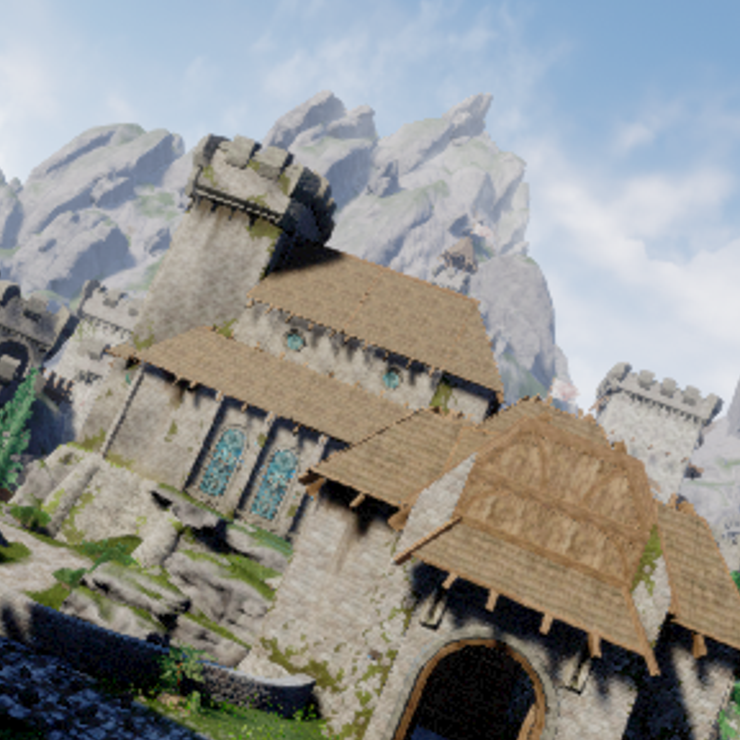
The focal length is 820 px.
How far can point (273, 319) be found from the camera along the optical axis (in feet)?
155

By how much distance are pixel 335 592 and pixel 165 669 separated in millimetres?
7148

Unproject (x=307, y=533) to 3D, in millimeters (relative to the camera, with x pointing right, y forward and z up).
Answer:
(-1868, 23486, -4799)

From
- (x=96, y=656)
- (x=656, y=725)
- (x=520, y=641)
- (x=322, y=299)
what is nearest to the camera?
(x=96, y=656)

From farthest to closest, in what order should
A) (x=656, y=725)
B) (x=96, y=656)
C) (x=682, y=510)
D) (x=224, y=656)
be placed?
(x=224, y=656) > (x=682, y=510) > (x=656, y=725) > (x=96, y=656)

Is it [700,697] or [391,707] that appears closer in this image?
[391,707]

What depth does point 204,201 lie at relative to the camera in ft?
163

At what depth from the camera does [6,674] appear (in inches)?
554

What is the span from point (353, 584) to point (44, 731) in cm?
1118

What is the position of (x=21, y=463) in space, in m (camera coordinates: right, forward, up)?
(-27.24, 62.55, -7.50)

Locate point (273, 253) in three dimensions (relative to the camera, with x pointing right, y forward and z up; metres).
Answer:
(-5.78, 48.62, 6.69)

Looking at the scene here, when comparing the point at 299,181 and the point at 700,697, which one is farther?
the point at 299,181

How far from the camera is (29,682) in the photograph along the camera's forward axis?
14.2 meters

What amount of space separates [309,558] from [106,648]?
23.6ft

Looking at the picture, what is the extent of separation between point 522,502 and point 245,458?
24.5m

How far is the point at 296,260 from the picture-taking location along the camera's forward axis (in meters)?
50.2

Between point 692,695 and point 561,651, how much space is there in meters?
4.95

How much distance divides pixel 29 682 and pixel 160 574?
13115 mm

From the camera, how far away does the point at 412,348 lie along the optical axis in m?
46.2

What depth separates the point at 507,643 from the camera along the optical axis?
1923 centimetres

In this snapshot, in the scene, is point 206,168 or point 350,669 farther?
point 206,168

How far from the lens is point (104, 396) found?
47.2 meters

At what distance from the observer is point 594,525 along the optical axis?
19943 mm
